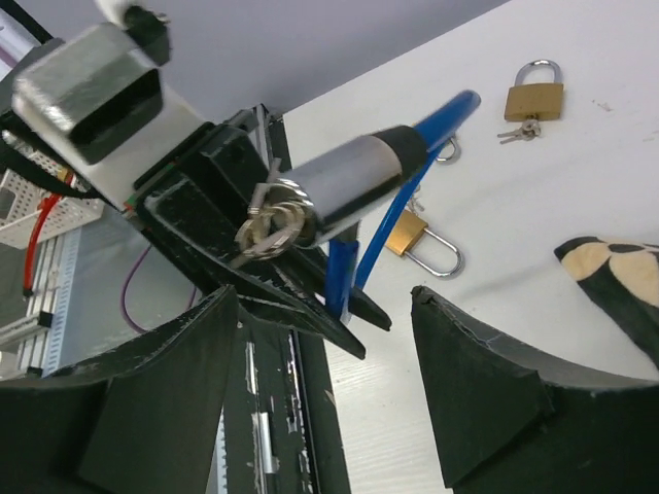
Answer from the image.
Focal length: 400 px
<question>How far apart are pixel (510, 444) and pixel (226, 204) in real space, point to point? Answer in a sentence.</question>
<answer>That's roughly 0.159 m.</answer>
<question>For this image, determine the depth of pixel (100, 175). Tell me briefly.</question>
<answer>Estimated at 0.169 m.</answer>
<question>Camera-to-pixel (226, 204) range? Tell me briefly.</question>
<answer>Looks like 0.194 m.</answer>
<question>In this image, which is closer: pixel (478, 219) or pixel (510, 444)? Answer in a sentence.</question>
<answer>The nearer one is pixel (510, 444).</answer>
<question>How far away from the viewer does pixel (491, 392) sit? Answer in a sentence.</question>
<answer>Pixel (491, 392) sits about 0.077 m away.</answer>
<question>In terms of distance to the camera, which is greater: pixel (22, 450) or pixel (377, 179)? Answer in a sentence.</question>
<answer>I'd go with pixel (377, 179).</answer>
